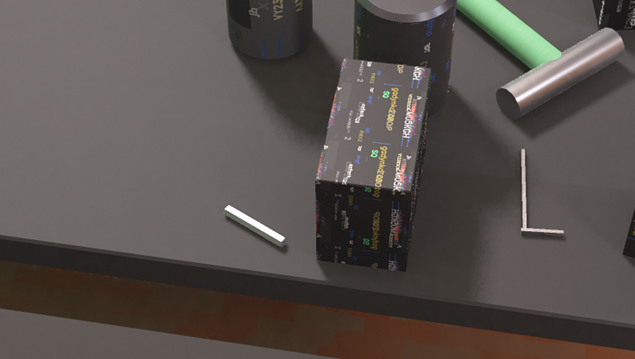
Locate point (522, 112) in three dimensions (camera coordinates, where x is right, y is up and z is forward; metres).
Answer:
(0.154, 0.050, 1.010)

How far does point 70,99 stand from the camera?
3.415 ft

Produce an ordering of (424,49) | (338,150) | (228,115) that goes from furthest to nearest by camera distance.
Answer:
(228,115) → (424,49) → (338,150)

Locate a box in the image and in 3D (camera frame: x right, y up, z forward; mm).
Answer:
(372, 164), at (36, 10, 879)

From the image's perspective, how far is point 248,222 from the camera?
95.0 centimetres

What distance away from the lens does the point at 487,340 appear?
1702 millimetres

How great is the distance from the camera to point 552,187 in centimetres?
97.9

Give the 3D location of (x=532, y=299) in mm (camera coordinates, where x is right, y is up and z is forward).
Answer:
(146, -82, 913)

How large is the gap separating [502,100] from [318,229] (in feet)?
0.66

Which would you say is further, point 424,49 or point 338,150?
point 424,49

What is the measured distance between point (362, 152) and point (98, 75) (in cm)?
27.2

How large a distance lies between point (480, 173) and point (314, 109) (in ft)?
0.45

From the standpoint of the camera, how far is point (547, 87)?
3.334ft

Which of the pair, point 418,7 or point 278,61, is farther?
point 278,61

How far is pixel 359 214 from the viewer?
890mm

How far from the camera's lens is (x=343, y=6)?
1.11m

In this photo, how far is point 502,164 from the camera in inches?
39.12

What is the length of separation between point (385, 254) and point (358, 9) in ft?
0.59
